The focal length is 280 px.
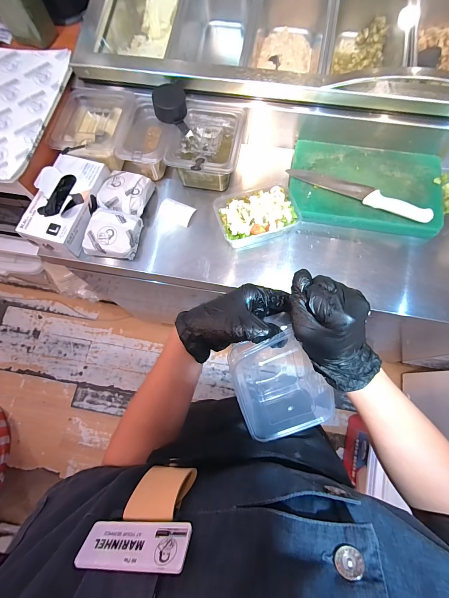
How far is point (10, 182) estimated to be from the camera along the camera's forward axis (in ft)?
1.749

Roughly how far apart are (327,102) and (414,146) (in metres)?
0.243

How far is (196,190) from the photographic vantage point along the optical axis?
27.10 inches

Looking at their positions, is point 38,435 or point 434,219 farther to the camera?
point 38,435

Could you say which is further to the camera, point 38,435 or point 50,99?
point 38,435

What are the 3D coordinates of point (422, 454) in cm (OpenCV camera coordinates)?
(19.9, 15.7, 28.0)

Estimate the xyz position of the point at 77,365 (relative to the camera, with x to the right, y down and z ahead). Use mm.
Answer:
(-668, 304, 1268)

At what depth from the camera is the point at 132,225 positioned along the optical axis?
1.940ft

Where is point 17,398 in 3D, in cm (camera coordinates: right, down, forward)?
(-92.0, 43.9, 123.3)

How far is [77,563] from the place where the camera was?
0.587ft

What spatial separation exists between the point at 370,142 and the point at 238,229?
40.3 cm

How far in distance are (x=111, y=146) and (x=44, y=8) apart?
0.357 m

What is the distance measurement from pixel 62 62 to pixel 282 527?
2.954ft

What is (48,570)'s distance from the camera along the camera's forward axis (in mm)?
173

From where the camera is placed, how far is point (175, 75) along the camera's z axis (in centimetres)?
57.5

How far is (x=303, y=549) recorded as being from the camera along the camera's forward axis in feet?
0.599

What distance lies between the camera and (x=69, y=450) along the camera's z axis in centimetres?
115.7

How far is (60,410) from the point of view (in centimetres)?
120.5

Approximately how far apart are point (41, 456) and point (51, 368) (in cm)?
35.8

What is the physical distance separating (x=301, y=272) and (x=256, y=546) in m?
0.217

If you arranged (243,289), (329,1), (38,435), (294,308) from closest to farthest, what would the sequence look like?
1. (294,308)
2. (243,289)
3. (329,1)
4. (38,435)

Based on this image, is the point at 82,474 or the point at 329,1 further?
the point at 329,1

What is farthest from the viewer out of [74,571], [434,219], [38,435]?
[38,435]
